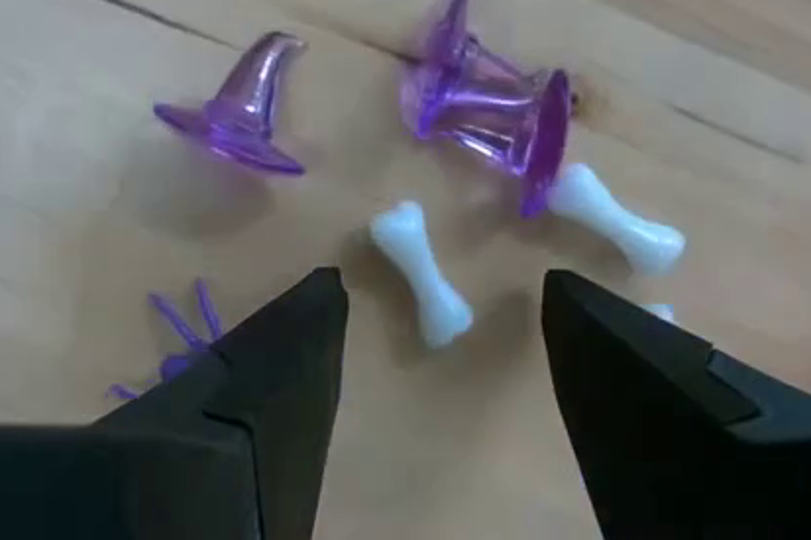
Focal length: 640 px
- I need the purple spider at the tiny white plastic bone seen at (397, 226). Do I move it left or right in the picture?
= right
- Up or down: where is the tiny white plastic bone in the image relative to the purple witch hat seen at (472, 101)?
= down
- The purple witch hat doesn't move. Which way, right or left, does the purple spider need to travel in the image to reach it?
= right
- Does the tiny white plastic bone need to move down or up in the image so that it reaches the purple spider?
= down
